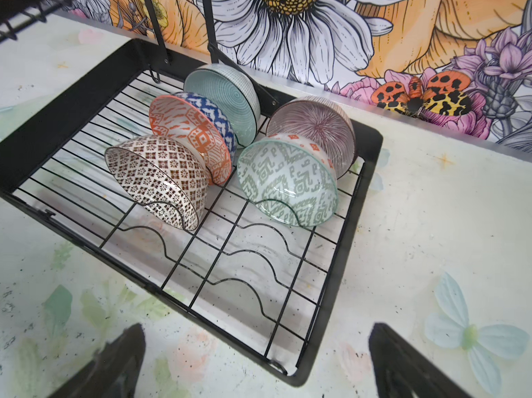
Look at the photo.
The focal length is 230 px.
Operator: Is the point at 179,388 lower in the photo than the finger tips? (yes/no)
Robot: Yes.
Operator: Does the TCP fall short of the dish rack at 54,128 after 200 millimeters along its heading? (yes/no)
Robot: yes
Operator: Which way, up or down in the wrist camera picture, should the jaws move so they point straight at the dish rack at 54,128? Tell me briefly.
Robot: Up from the camera's view.
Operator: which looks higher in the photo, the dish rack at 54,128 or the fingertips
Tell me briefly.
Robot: The dish rack at 54,128 is higher in the photo.
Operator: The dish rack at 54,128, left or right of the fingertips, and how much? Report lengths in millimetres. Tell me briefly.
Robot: 272 millimeters to the left to line up with the dish rack at 54,128.
